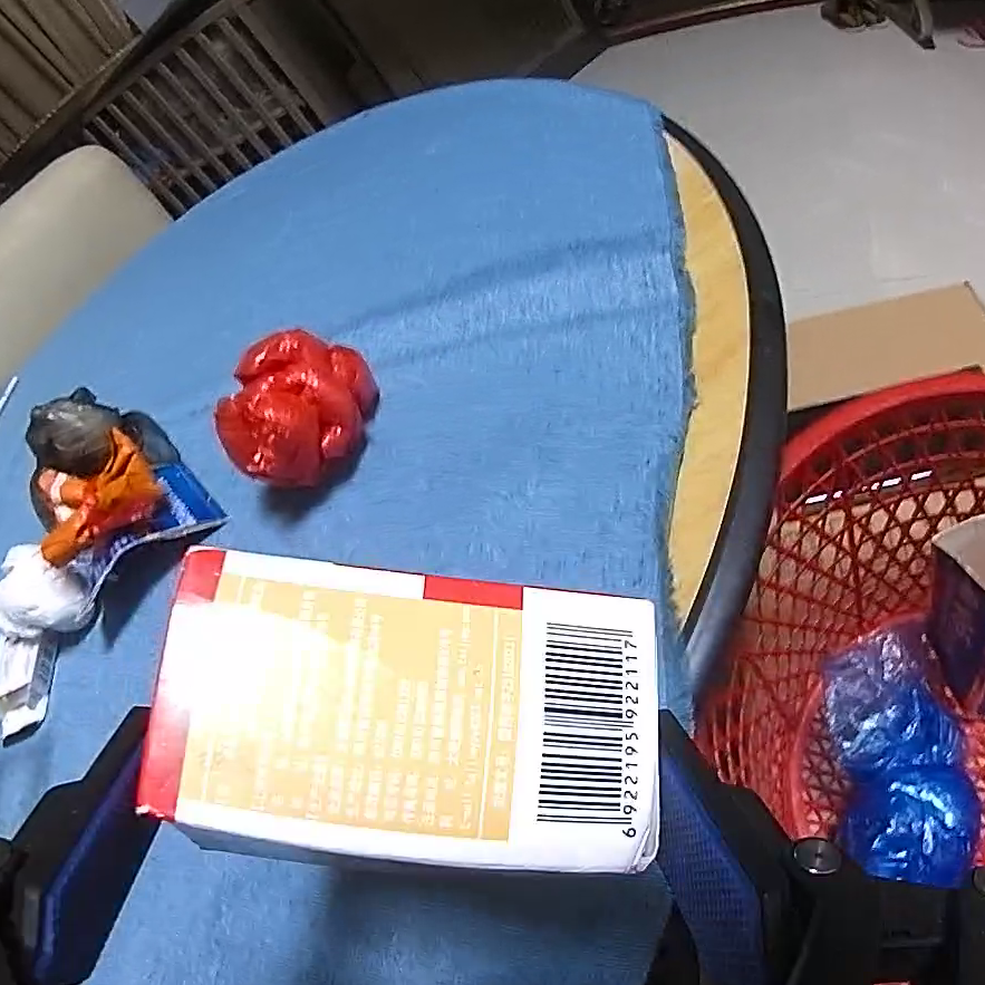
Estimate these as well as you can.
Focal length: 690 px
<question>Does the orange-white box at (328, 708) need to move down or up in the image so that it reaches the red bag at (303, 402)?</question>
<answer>up</answer>
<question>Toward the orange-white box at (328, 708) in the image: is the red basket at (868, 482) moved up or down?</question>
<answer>down</answer>
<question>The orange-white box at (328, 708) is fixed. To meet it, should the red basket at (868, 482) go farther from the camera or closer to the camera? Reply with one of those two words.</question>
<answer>closer</answer>
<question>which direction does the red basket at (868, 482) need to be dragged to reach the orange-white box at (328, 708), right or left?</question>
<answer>left</answer>
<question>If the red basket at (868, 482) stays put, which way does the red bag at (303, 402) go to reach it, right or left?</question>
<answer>right</answer>
